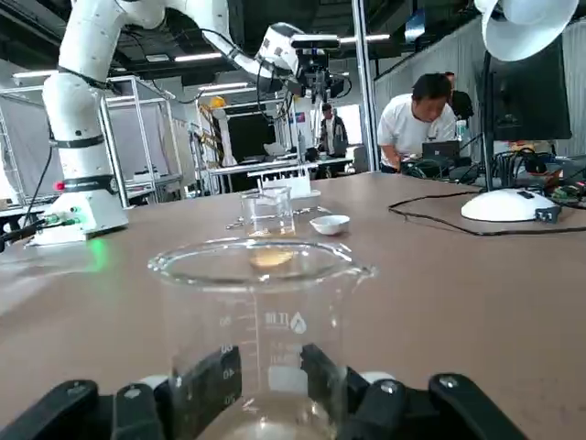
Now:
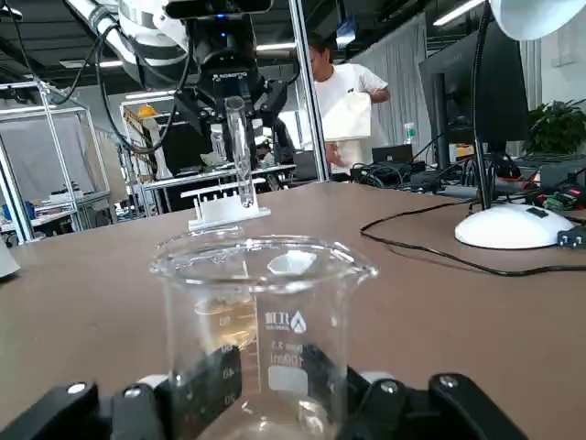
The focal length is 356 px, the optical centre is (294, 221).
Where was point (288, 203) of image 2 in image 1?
[338, 187]
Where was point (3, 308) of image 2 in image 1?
[125, 243]
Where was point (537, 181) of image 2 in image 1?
[561, 176]
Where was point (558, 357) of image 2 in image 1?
[480, 271]
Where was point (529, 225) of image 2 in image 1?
[517, 204]
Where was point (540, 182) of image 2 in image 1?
[562, 178]
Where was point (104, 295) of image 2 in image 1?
[192, 239]
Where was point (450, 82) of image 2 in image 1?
[499, 82]
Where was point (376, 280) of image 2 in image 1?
[387, 236]
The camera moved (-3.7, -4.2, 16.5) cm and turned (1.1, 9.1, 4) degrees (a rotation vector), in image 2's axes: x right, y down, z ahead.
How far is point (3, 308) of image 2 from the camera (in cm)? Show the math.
Same point in image 1: (125, 243)
Lens distortion: small
Without the rotation = (125, 243) rotated by (-1.1, -9.1, -4) degrees = (52, 267)
Parallax in x = 52 - 3 = 49 px
Pixels from centre = 52 - 294 = -242 px
Depth = (focal length * move right - pixels from centre * move ahead) / parallax = (356 * (-3.7) - (-242) * 16.5) / 49 = (-1317.2 - (-3993)) / 49 = 2675.8 / 49 = 54.6 cm
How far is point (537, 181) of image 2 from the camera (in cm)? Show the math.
Same point in image 1: (561, 176)
Lens distortion: small
Without the rotation = (561, 176) rotated by (-1.1, -9.1, -4) degrees = (478, 172)
Parallax in x = 478 - 537 = -59 px
Pixels from centre = 478 - 294 = 184 px
Depth = (focal length * move right - pixels from centre * move ahead) / parallax = (356 * (-3.7) - 184 * 16.5) / (-59) = (-1317.2 - 3036) / (-59) = -4353.2 / (-59) = 73.8 cm
